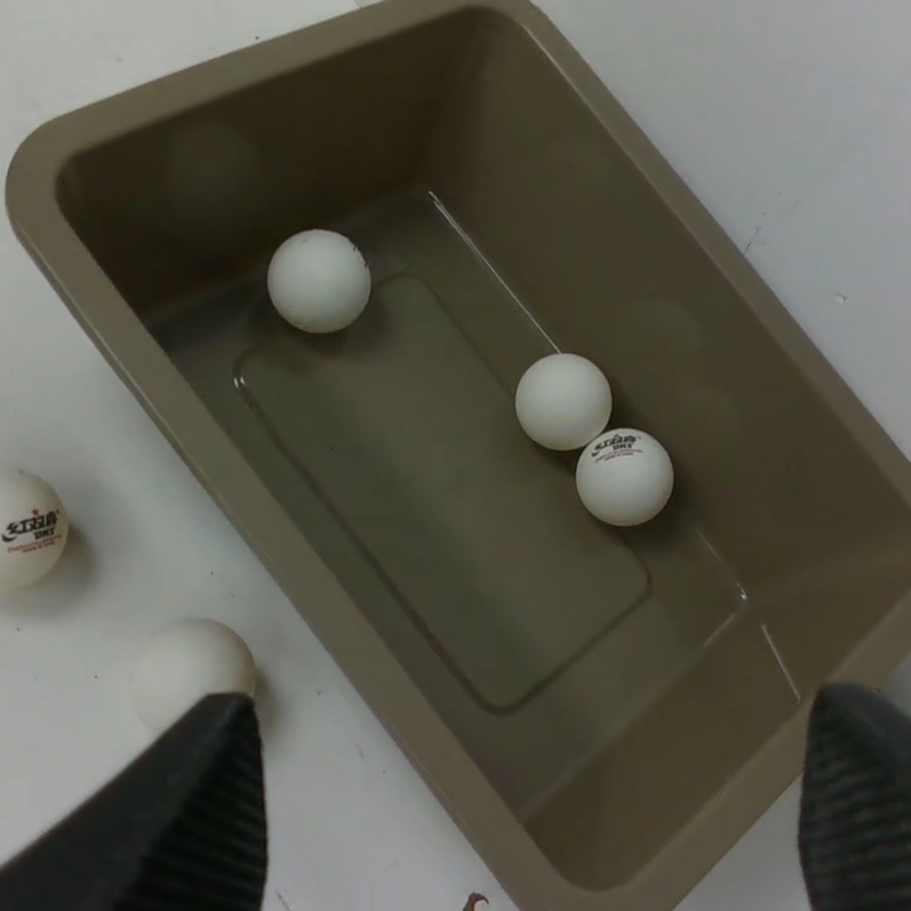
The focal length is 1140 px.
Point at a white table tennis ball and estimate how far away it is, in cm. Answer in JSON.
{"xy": [319, 282], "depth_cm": 43.9}
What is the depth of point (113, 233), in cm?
39.8
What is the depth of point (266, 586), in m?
0.424
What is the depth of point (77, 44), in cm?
48.4
